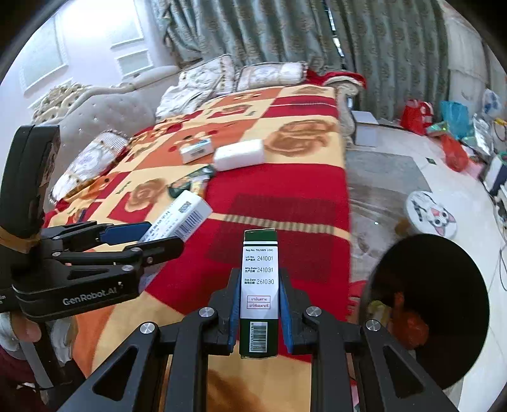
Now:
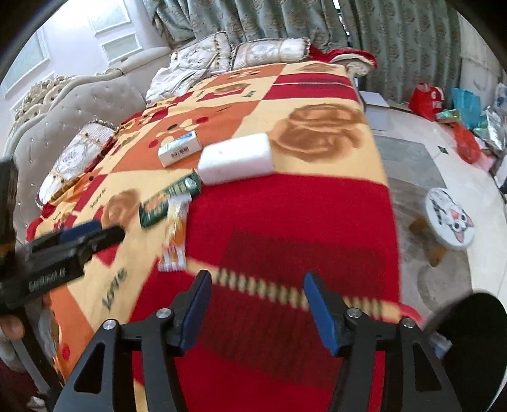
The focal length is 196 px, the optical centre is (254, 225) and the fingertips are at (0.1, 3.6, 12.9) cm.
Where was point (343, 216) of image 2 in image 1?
[308, 184]
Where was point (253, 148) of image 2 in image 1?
[251, 147]
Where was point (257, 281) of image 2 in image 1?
[251, 218]
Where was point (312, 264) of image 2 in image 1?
[287, 208]
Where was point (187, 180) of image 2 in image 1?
[204, 169]
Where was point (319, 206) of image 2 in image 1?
[293, 179]
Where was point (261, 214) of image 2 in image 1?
[255, 185]
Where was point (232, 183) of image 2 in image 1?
[235, 169]
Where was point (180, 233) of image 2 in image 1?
[201, 196]
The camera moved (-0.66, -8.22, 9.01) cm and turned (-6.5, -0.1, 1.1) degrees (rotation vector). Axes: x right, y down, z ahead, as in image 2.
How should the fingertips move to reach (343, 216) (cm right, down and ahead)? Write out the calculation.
In image 1: (308, 184)
Lens distortion: small
Corrected for the turn = (308, 184) rotated by (6.5, 0.1, -1.1) degrees = (309, 159)
Parallax in y = 159 − 216 = -57 px
Pixels from centre = 159 − 225 = -66 px
Depth = (focal length × move down − pixels from centre × move ahead) / parallax = (196 × (-8.22) − (-66) × 9.01) / (-57) = (-1611.12 − (-594.66)) / (-57) = -1016.46 / (-57) = 17.8 cm
Right of the camera ≈ 8.6 cm
Down from the camera ≈ -0.9 cm
Offset = (right, down, depth) − fingertips = (8.6, -0.9, 17.8) − (0.1, 3.6, 12.9) = (8.5, -4.5, 4.9) cm
Would the fingertips close on that exact spot? no
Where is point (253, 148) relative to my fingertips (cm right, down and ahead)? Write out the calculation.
In image 1: (251, 147)
Lens distortion: too large to triangulate
Depth ≈ 21.1 cm
Right of the camera ≈ -0.2 cm
Down from the camera ≈ -8.8 cm
Offset = (right, down, depth) − fingertips = (-0.2, -8.8, 21.1) − (0.1, 3.6, 12.9) = (-0.3, -12.4, 8.2) cm
Would the fingertips close on that exact spot? no
